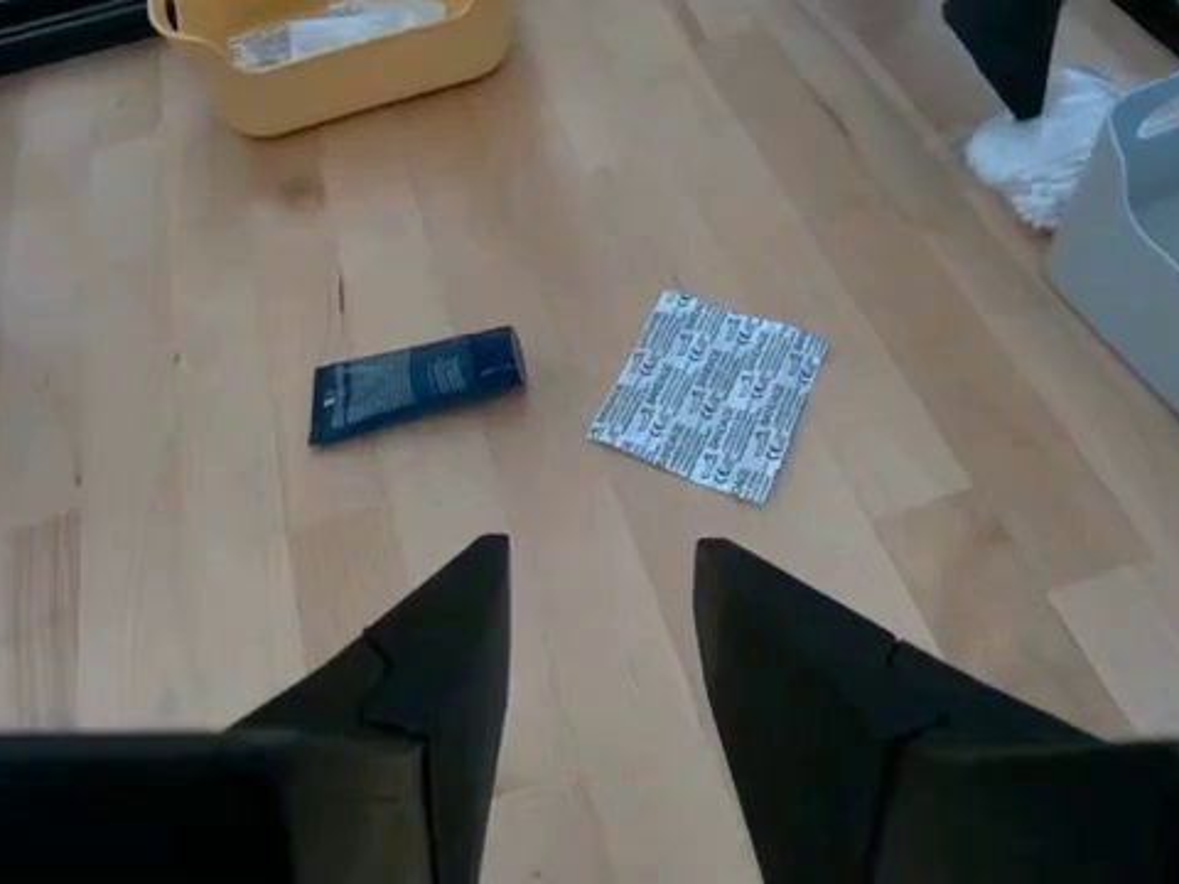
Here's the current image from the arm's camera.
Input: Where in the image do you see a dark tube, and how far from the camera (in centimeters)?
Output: (416, 386), 35.8 cm
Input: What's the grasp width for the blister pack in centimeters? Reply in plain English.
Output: It measures about 8.0 cm.
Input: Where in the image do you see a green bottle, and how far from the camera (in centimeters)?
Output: I can't see the green bottle here.
